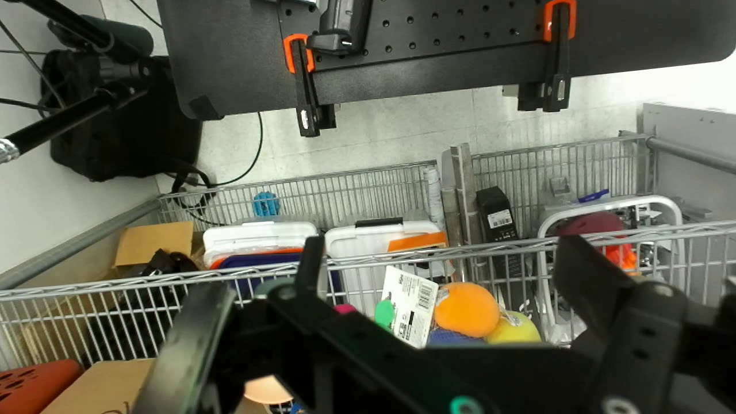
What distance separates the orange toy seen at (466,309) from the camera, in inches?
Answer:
20.8 in
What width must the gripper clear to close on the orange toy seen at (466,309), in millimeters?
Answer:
77 mm
